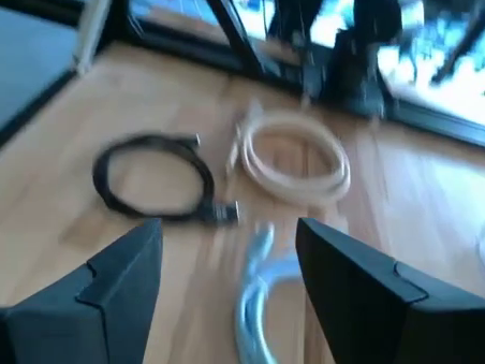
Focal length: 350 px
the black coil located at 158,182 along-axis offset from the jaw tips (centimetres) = 23
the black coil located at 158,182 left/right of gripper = left
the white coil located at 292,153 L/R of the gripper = right
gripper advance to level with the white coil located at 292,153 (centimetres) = 32
